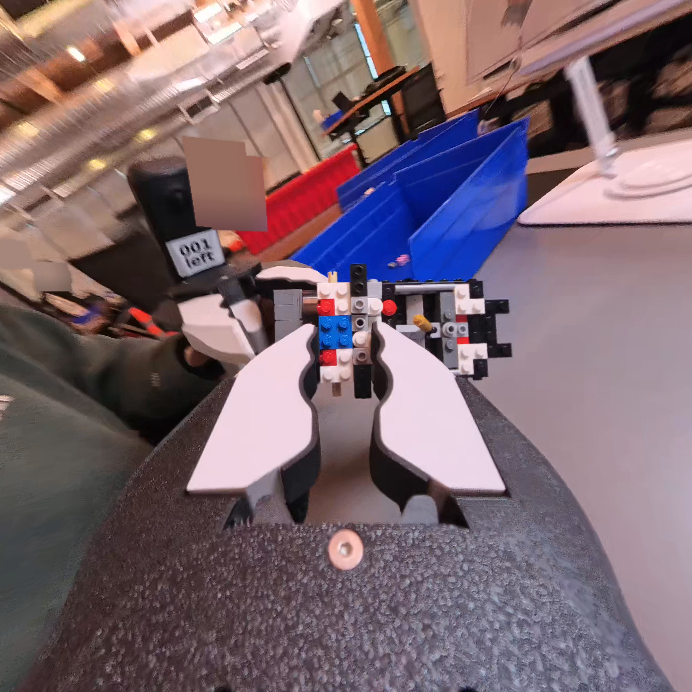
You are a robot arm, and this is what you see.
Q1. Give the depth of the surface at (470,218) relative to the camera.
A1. Seen from the camera, the surface at (470,218) lies at a depth of 0.302 m.

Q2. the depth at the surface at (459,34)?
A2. The z-distance from the camera to the surface at (459,34) is 4.012 m.

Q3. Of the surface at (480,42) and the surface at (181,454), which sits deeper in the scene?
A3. Checking the surface at (480,42) against the surface at (181,454), the farther from the camera turns out to be the surface at (480,42).

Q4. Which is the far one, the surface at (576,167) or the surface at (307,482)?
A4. Of the surface at (576,167) and the surface at (307,482), the one farther from the camera is the surface at (576,167).

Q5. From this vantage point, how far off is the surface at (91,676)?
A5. The camera sees the surface at (91,676) at a depth of 0.038 m.

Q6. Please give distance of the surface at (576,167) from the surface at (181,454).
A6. The surface at (576,167) and the surface at (181,454) sit about 0.584 m from each other.

